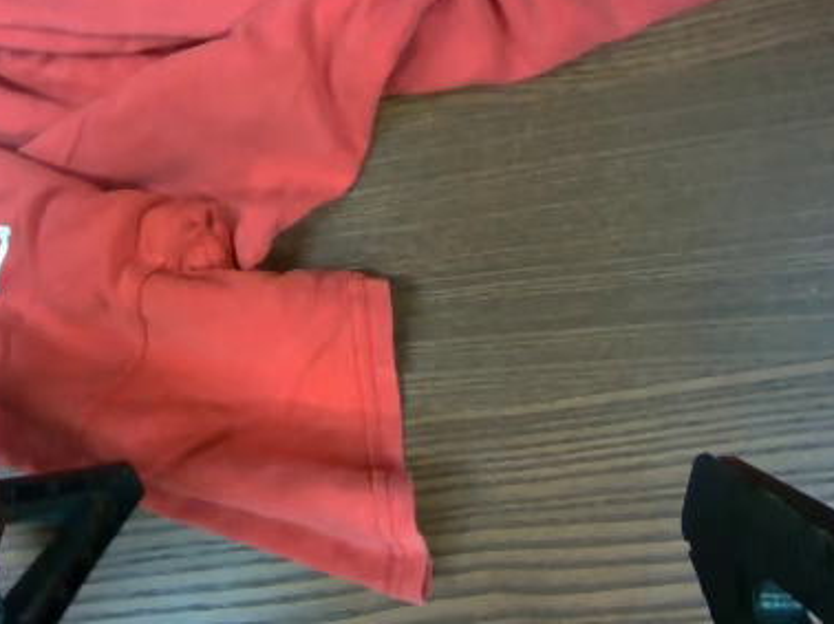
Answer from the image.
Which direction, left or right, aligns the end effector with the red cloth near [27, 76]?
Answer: left
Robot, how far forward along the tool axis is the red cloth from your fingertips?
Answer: 25.6 cm
